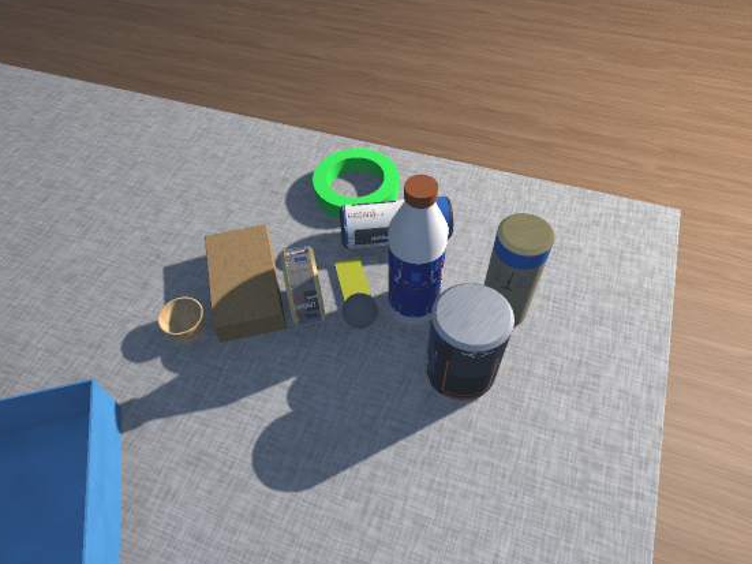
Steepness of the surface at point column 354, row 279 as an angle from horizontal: 0 degrees
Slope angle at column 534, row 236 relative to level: 0 degrees
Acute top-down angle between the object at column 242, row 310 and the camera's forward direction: 13 degrees
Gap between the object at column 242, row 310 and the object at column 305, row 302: 0.010 m
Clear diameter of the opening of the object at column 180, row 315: 0.046 m
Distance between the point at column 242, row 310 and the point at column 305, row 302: 0.080 m
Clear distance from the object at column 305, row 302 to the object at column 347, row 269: 0.025 m
